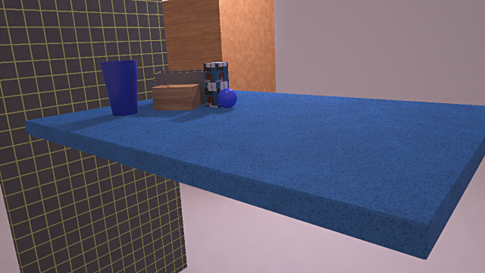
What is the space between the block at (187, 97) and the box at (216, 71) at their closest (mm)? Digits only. 16
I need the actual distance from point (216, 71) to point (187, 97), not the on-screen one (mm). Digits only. 83
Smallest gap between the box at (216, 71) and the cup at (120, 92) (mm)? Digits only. 139
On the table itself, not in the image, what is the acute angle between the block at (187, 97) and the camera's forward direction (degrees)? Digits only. 76
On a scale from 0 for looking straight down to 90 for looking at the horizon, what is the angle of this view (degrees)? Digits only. 76
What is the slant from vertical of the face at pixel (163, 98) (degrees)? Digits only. 0
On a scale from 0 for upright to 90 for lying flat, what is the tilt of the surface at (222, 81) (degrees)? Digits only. 0
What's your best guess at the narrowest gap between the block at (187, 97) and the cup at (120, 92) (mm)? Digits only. 31
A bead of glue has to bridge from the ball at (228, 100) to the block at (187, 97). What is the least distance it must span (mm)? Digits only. 50
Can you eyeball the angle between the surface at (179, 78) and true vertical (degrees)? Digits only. 0
